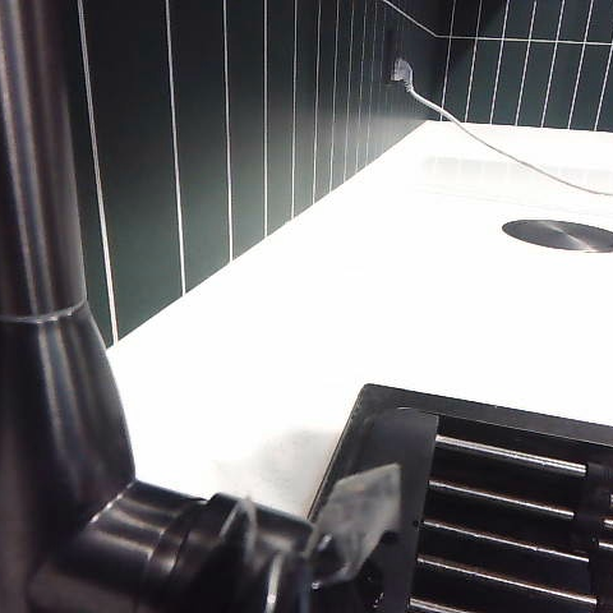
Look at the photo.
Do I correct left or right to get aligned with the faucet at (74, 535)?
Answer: Left
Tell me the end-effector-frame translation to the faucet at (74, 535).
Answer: Left by 5.5cm, then down by 3.9cm, then forward by 3.3cm
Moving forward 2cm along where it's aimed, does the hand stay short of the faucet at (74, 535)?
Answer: Yes
